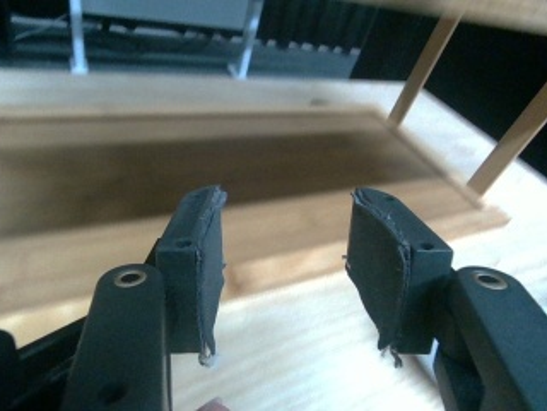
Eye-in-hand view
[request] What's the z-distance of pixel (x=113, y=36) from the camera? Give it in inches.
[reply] 69.7
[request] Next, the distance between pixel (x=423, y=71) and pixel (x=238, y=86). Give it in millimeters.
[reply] 219
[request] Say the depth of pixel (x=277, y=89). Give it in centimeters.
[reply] 48.3
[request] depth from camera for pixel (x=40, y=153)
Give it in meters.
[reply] 0.277
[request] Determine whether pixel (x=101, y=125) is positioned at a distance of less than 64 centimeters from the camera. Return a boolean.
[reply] true
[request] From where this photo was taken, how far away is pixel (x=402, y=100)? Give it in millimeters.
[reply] 468
